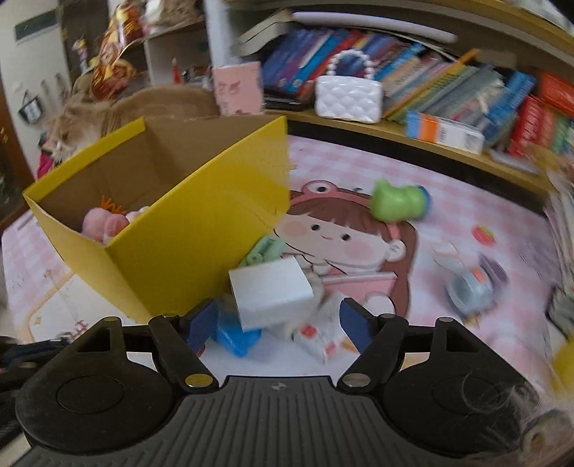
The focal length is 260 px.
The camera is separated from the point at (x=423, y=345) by 7.6 cm.
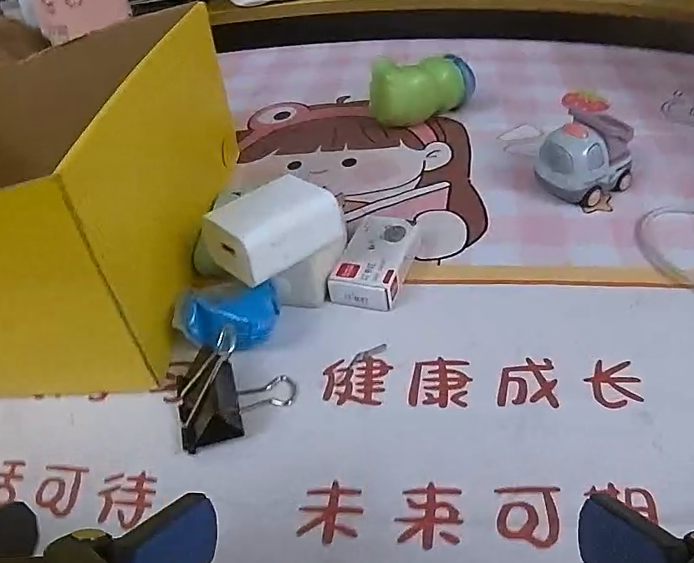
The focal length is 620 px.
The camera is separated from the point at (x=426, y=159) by 39.9 cm.
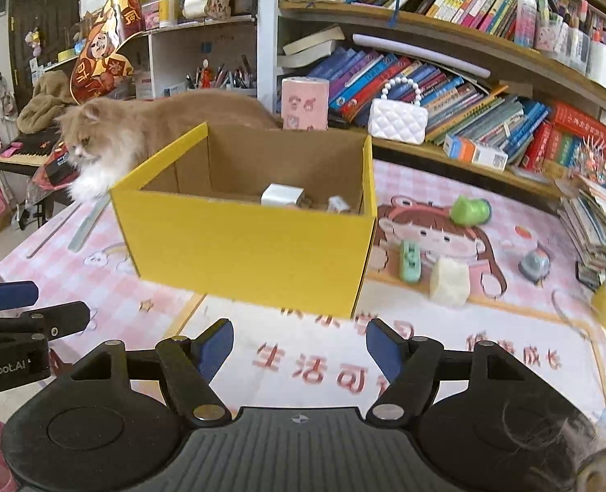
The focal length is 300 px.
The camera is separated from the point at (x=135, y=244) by 27.7 cm.
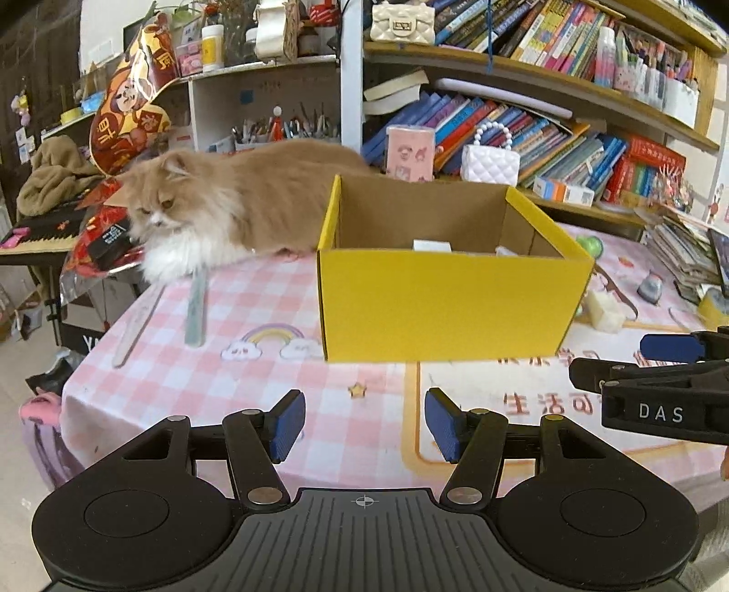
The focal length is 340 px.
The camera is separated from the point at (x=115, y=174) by 68.0 cm.
